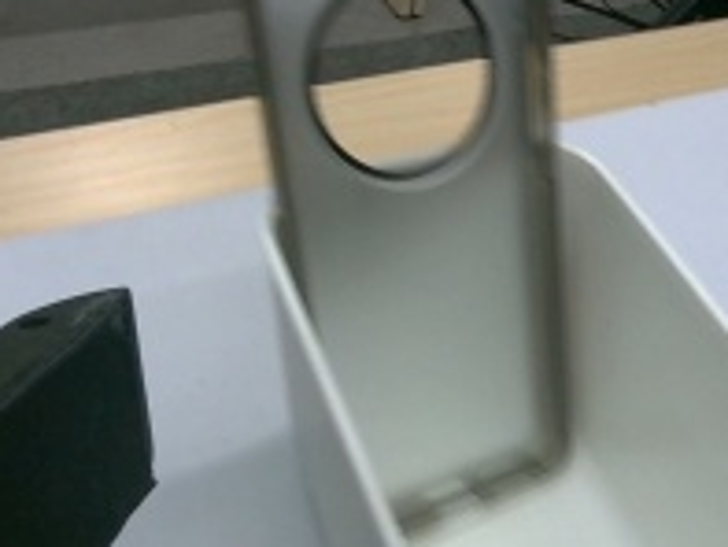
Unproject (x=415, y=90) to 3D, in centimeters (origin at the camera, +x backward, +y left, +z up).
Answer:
(-45.5, -3.1, 10.4)

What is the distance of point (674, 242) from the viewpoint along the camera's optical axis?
0.34 meters

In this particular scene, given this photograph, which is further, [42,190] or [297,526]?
[42,190]

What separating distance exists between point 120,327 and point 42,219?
30.5cm

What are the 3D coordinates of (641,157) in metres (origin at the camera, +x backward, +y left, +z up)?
(-0.381, -0.137, 0.058)

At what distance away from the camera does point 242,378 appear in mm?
283

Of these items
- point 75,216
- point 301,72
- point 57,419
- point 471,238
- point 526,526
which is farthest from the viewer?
point 75,216

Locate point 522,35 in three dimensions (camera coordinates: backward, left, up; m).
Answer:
(-0.208, -0.043, 0.064)

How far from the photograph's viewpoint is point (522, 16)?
20.7cm

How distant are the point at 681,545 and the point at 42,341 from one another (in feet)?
0.62

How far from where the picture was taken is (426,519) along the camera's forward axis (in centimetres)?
24.3

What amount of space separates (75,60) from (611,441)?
63.74 inches

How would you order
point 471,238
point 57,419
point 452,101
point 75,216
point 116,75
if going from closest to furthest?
point 57,419 → point 471,238 → point 75,216 → point 452,101 → point 116,75

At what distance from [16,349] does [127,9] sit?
188.5 cm

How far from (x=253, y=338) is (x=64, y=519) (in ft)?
0.71

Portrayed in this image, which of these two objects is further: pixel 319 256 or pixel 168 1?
pixel 168 1

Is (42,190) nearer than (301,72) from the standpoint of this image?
No

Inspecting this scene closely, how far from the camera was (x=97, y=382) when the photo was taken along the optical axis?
3.29 inches

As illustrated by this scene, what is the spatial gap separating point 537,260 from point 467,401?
47 mm

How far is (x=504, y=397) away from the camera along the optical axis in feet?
0.80

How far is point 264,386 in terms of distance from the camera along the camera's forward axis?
28.1 cm

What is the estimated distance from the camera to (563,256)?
24.0 centimetres

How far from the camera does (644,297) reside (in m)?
0.21
